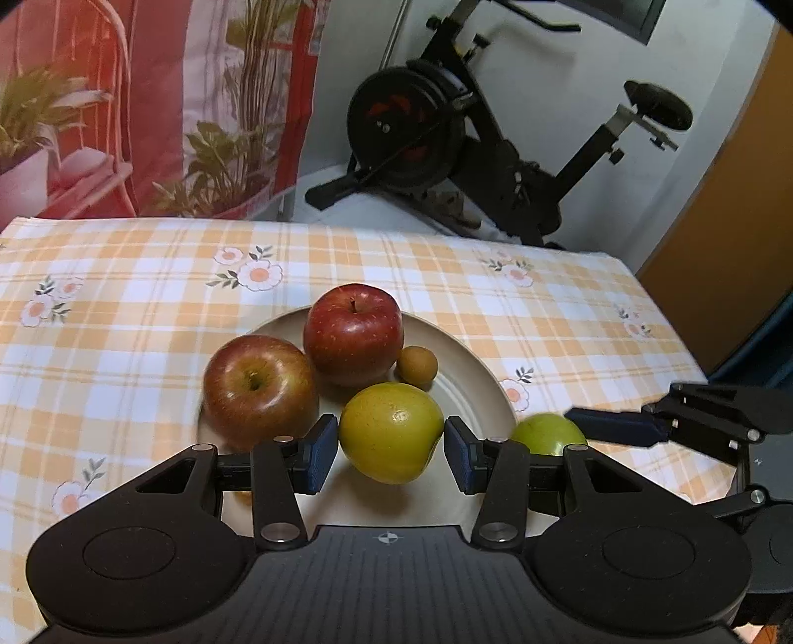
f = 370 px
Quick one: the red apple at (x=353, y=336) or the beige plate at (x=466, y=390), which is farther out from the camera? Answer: beige plate
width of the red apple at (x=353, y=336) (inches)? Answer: 2.4
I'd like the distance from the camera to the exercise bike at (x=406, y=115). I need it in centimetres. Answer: 109.0
